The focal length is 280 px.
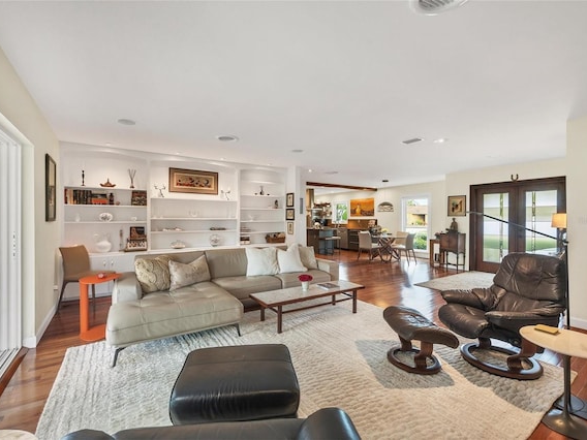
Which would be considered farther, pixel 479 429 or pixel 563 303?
pixel 563 303

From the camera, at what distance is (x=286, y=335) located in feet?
9.96

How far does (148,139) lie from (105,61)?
7.38ft

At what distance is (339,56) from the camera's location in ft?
6.69

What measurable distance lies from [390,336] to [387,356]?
0.49 m

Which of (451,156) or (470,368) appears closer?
(470,368)

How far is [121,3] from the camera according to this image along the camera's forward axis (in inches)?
59.6

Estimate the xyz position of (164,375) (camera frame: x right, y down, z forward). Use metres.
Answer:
(-1.05, 1.26, 2.25)

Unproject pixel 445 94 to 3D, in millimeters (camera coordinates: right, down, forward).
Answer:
(1404, -1162, 2668)

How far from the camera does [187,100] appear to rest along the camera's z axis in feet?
9.12

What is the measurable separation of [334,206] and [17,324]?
1105 cm

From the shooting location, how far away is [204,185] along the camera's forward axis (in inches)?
228

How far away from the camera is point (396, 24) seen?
5.62ft

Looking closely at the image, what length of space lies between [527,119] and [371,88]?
2.16 meters

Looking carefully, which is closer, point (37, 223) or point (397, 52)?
point (397, 52)

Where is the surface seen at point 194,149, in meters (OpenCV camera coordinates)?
(-1.69, -1.20, 4.74)

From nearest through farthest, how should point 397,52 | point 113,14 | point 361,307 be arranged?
point 113,14, point 397,52, point 361,307

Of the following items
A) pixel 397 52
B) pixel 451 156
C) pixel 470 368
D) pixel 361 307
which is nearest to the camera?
pixel 397 52

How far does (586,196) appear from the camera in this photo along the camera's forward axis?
3.36 metres

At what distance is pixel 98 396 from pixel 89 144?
13.1 feet

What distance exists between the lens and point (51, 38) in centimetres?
180

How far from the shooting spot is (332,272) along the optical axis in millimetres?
4591

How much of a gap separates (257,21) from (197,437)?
6.92ft
